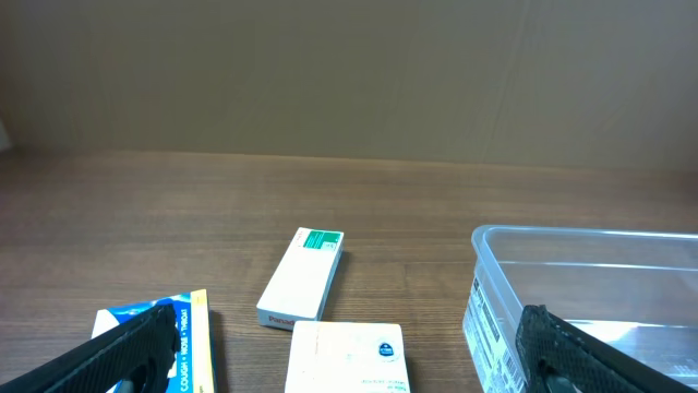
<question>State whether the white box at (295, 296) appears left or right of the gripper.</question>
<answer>Left</answer>
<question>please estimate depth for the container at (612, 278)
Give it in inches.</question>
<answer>11.7 inches</answer>
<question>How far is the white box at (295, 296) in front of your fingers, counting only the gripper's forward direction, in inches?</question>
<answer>6.4 inches</answer>
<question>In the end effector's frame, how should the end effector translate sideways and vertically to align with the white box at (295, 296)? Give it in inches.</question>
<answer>Left by 1.8 inches, down by 5.3 inches</answer>
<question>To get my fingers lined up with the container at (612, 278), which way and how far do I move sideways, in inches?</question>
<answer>Right by 8.8 inches</answer>
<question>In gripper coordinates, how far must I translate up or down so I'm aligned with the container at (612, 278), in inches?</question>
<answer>Down by 4.7 inches</answer>
